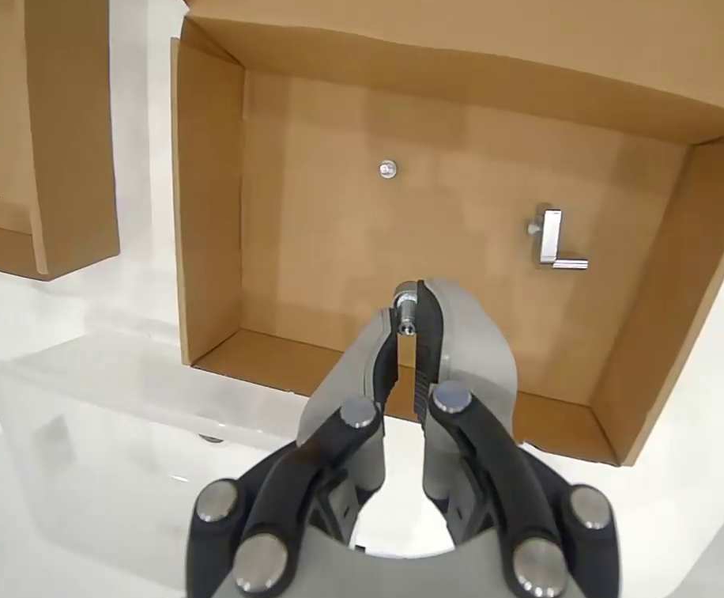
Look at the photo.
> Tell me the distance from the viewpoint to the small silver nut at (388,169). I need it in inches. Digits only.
10
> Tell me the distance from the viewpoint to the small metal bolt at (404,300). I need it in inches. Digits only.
5
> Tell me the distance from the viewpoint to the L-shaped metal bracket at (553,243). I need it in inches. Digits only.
9
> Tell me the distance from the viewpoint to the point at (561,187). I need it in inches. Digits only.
10
